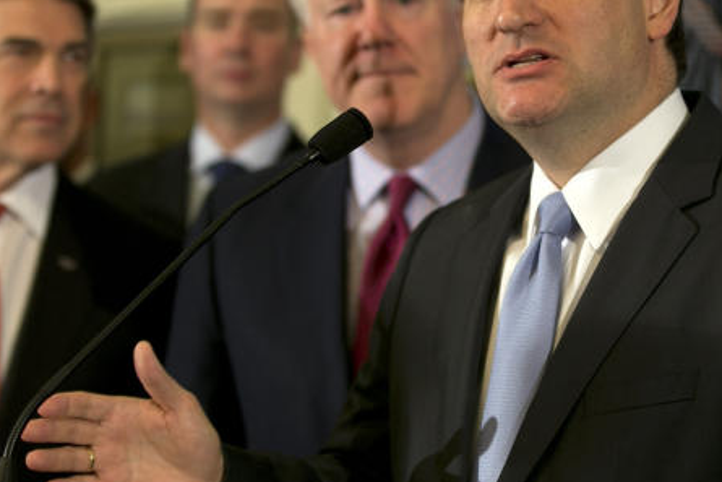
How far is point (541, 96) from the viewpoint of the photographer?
2.13 metres

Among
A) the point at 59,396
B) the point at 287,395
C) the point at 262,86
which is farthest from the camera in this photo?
the point at 262,86

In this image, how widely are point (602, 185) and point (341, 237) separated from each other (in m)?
1.02

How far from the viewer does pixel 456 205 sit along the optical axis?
2.41m

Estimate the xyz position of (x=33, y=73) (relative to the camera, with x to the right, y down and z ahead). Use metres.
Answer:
(-0.62, -0.32, 3.46)

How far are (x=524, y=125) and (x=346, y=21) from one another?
1105 millimetres

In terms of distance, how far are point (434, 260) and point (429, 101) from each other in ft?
2.80

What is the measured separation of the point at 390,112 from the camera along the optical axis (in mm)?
3140

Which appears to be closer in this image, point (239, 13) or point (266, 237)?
point (266, 237)

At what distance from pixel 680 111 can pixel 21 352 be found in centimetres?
148

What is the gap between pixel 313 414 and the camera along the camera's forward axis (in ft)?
9.61

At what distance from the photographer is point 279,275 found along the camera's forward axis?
306 cm

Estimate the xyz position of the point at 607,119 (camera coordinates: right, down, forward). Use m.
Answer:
(0.30, -0.15, 2.15)

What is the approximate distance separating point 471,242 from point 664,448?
48 cm

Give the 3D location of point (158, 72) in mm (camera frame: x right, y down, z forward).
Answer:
(-576, -481, 5153)

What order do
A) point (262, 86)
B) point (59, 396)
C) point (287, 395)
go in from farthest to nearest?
1. point (262, 86)
2. point (287, 395)
3. point (59, 396)

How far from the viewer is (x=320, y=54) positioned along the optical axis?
3237 millimetres

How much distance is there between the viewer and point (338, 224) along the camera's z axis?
3.10m

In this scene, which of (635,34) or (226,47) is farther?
(226,47)

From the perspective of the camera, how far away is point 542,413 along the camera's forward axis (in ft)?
6.36

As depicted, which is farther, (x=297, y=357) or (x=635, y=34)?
(x=297, y=357)

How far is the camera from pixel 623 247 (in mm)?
2017

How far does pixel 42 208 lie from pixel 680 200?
5.58 ft
